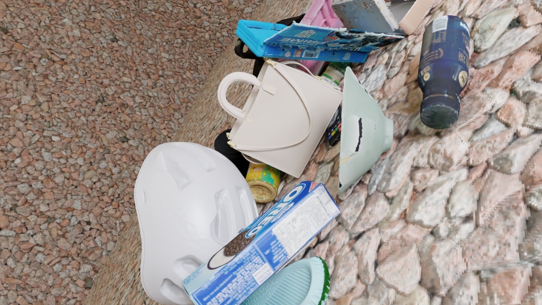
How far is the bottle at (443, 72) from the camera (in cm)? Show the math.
Endpoints: (447, 15), (439, 129)
Actual size ~ 13.8 cm
Size in pixels = sqrt((447 - 439)**2 + (129 - 15)**2) = 114 px
Focal length ~ 390 px
Distance from the camera = focal length * actual size / size in pixels = 390 * 13.8 / 114 = 47.2 cm
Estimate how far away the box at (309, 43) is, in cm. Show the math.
Endpoints: (235, 30), (401, 39)
Actual size ~ 28.7 cm
Size in pixels = sqrt((401 - 235)**2 + (39 - 30)**2) = 166 px
Distance from the camera = focal length * actual size / size in pixels = 390 * 28.7 / 166 = 67.4 cm
